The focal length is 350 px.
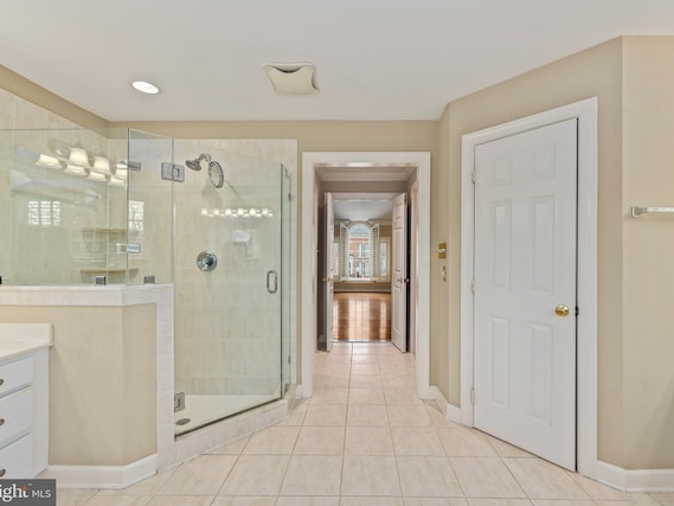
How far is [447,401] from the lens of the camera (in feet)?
9.06

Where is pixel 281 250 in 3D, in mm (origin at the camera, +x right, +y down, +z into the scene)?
(-466, -21, 3010)

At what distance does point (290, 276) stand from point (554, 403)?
2.14 m

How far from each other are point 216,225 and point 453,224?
1.87 metres

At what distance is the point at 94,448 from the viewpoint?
6.37ft

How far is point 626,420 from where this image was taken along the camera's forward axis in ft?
5.99

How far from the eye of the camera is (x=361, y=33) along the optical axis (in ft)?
6.18

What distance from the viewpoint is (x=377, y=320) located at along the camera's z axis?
6.69m

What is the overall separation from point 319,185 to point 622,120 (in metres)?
3.67

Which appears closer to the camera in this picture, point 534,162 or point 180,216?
point 534,162

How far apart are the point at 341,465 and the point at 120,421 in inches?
49.3

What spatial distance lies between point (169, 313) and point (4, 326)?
777 mm

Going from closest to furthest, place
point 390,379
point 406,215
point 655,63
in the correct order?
point 655,63 < point 390,379 < point 406,215

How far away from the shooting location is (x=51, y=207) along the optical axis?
97.0 inches

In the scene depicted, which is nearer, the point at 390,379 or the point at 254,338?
the point at 254,338

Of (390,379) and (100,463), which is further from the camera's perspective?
(390,379)

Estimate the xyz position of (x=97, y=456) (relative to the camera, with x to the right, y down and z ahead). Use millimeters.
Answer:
(-1272, 1087, 1941)

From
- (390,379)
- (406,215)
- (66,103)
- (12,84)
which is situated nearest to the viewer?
(12,84)

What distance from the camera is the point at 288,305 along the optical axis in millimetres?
3090

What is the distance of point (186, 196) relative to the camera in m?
2.69

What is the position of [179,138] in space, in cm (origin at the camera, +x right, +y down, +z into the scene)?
(-139, -102, 318)

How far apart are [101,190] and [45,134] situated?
0.49 m

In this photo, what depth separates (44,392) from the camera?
1.91 metres
